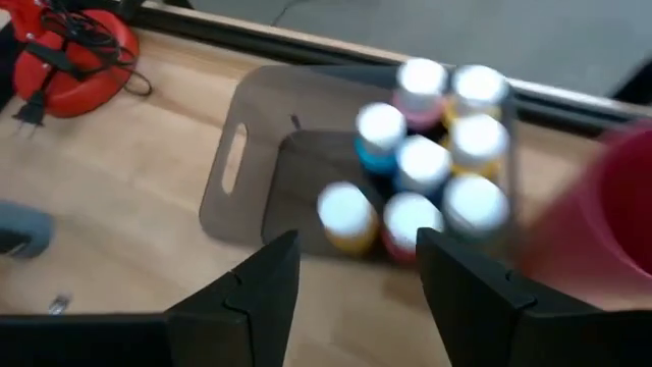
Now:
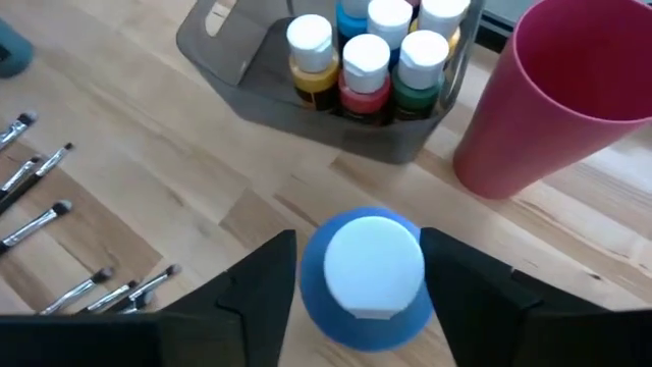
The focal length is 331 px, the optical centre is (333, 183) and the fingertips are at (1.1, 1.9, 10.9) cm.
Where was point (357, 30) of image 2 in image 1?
[387, 168]
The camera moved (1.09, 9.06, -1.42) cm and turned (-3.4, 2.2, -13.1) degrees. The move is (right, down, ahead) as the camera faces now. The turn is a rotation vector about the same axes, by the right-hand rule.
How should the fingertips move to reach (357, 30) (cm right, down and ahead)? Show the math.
Same point in image 1: (387, 168)
Lens distortion: small
Without the rotation = (387, 168) rotated by (3.4, -2.2, 13.1) degrees = (379, 160)
Parallax in y = 160 - 30 = 130 px
Pixels from centre = 160 - 183 = -23 px
Depth = (focal length * move down - pixels from centre * move ahead) / parallax = (331 * 9.06 - (-23) * (-1.42)) / 130 = (2998.86 - 32.66) / 130 = 2966.2 / 130 = 22.8 cm
Right of the camera ~ 1.7 cm
Down from the camera ~ -10.7 cm
From the fingertips = (right, down, depth) - fingertips = (1.7, -10.7, 22.8) - (1.1, 1.9, 10.9) = (0.6, -12.6, 11.9) cm
If I closed now, would that point be between the fingertips? no
